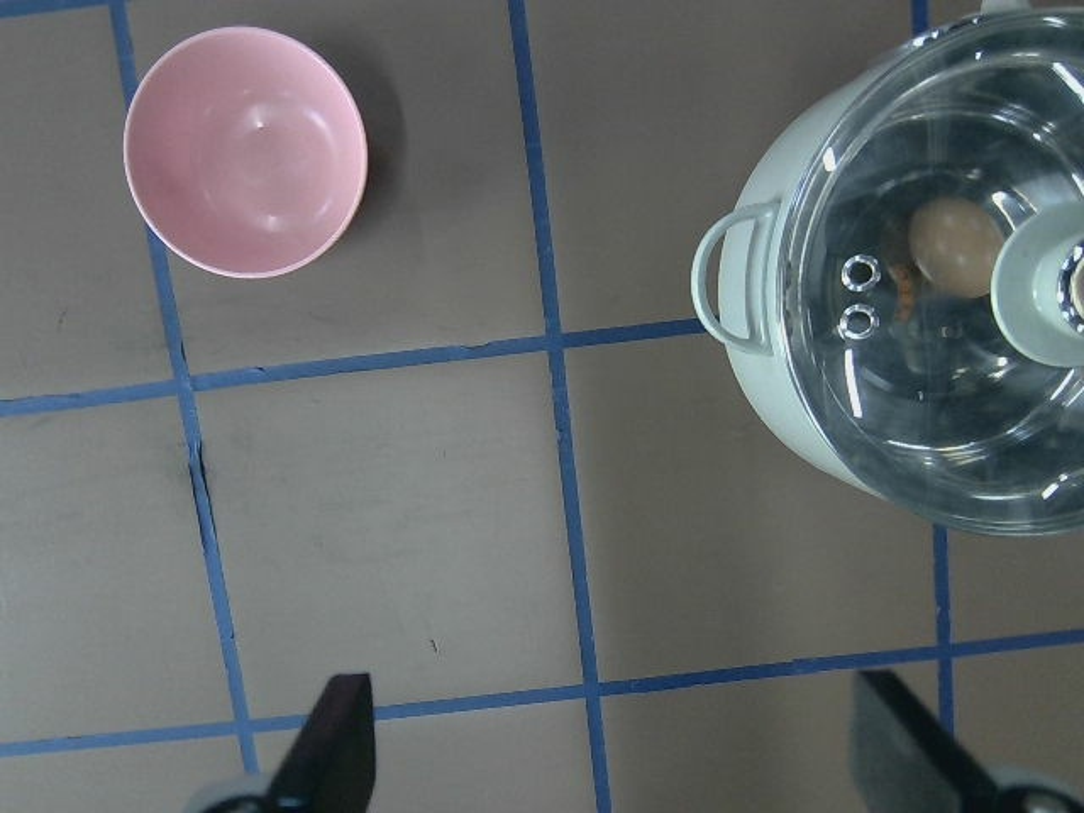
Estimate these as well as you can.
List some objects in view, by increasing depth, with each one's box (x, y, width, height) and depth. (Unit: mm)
- brown egg: [908, 196, 96, 102], 413 mm
- white pot with glass lid: [693, 8, 391, 527], 447 mm
- pink bowl: [124, 27, 244, 251], 475 mm

